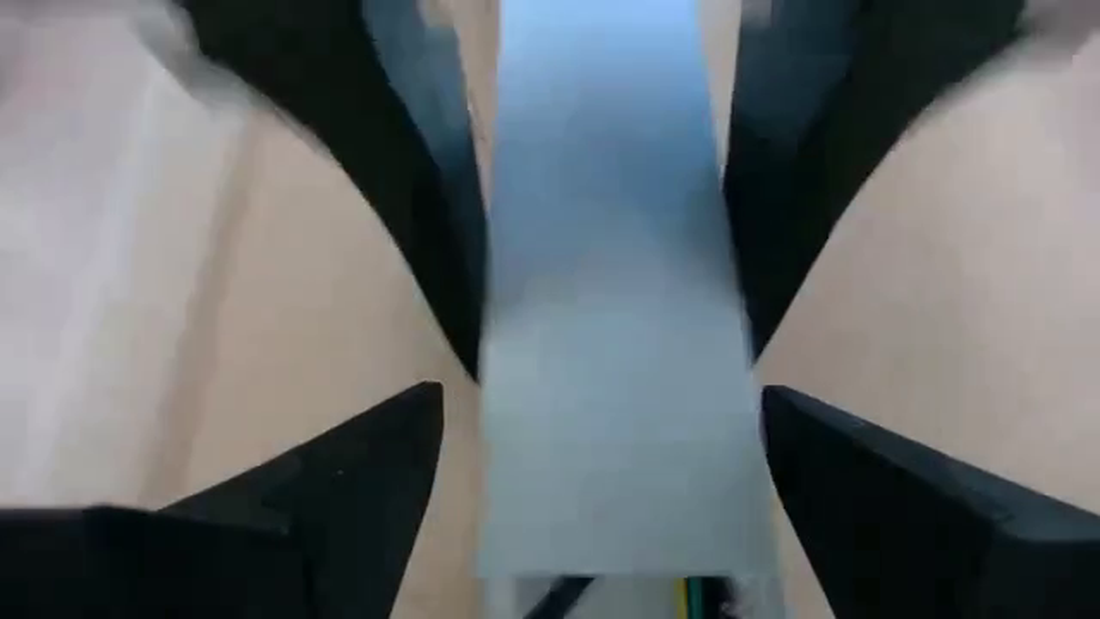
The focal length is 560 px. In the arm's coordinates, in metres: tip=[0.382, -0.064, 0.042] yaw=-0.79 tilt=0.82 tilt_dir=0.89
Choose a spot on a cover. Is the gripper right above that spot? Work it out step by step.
Cover: pixel (611, 346)
Spot straight below the gripper: (606, 412)
Gap right in the image ≈ 0.002 m
Gap up in the image ≈ 0.012 m
Image right, in the arm's axes = (cos(yaw), sin(yaw)) = (cos(-0.79), sin(-0.79)) = (0.704, -0.710)
Image up, in the arm's axes = (-sin(yaw), cos(yaw)) = (0.710, 0.704)
Move = gap right * image right + gap up * image up = 0.002 * (0.704, -0.710) + 0.012 * (0.710, 0.704) = (0.010, 0.007) m
New position = tip + move = (0.382, -0.064) + (0.010, 0.007) = (0.392, -0.057) m
Length of the move = sqrt(0.010^2 + 0.007^2) = 0.012 m
Lined up (within 0.02 m)? 0.012 < 0.02, so yes
